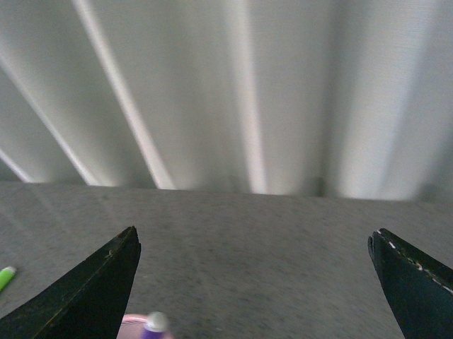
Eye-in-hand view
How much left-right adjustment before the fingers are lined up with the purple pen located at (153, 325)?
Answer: 6.2 centimeters left.
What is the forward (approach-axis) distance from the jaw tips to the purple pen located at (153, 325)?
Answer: 4.5 centimeters.
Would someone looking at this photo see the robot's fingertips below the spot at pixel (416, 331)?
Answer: No.
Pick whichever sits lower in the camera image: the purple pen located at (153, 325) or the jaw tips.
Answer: The purple pen located at (153, 325).
